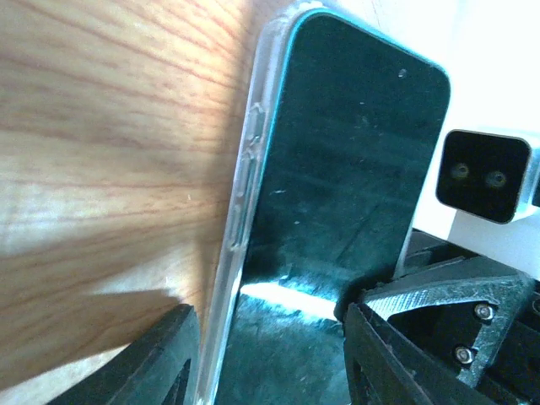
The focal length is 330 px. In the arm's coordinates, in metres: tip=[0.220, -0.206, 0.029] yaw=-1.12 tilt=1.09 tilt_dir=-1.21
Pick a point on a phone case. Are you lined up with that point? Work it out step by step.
Phone case: at (276, 38)
Going straight down, the gripper lands at: (244, 312)
Error right in the image ~ 0.025 m
Error up in the image ~ 0.073 m
Image right, in the arm's axes = (cos(yaw), sin(yaw)) = (cos(-1.12), sin(-1.12)) = (0.436, -0.900)
Image up, in the arm's axes = (-sin(yaw), cos(yaw)) = (0.900, 0.436)
Move = error right * image right + error up * image up = 0.025 * (0.436, -0.900) + 0.073 * (0.900, 0.436) = (0.077, 0.009) m
New position = tip + move = (0.220, -0.206) + (0.077, 0.009) = (0.297, -0.197) m
Length of the move = sqrt(0.077**2 + 0.009**2) = 0.078 m
Lined up (within 0.02 m)? 0.078 >= 0.02, so no
